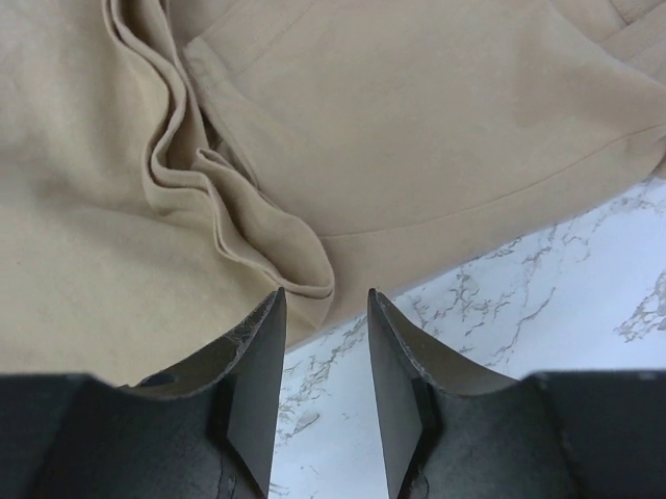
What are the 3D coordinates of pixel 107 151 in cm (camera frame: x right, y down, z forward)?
(-10.2, -4.5, 18.3)

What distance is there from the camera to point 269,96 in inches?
7.63

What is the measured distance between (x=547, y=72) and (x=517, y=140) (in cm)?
4.1

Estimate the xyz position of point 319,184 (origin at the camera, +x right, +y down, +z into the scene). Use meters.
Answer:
(-0.005, -0.031, 0.193)

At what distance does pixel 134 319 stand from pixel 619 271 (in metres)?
0.257

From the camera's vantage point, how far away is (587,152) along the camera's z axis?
21.4cm

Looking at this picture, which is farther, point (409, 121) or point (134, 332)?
point (409, 121)

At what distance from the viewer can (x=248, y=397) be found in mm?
87

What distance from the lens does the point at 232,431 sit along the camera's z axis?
7.3 cm

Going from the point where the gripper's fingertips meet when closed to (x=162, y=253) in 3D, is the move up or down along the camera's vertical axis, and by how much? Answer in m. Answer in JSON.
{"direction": "up", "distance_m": 0.020}

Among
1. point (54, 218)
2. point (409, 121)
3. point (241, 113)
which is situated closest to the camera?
point (54, 218)

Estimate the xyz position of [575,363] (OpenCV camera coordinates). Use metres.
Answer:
(0.139, 0.064, 0.229)

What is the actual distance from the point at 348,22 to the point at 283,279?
13.2cm

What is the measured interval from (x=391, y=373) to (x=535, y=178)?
159mm

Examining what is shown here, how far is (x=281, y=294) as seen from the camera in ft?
0.512

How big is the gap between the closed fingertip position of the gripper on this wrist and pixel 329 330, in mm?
67

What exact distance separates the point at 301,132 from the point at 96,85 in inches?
3.69

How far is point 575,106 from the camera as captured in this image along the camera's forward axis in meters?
0.214

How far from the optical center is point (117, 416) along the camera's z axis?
0.134 feet

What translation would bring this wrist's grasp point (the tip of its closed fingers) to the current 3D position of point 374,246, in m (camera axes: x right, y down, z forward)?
(0.022, -0.022, 0.043)

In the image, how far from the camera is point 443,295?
220 mm

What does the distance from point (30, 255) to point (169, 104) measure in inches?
3.29

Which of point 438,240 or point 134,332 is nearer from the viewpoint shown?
point 134,332

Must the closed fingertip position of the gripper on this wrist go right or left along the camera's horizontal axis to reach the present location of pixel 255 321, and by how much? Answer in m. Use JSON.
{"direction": "left", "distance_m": 0.020}

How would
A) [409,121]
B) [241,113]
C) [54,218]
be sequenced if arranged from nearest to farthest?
[54,218] < [241,113] < [409,121]

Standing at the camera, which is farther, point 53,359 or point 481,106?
point 481,106

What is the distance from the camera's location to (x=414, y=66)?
0.672ft
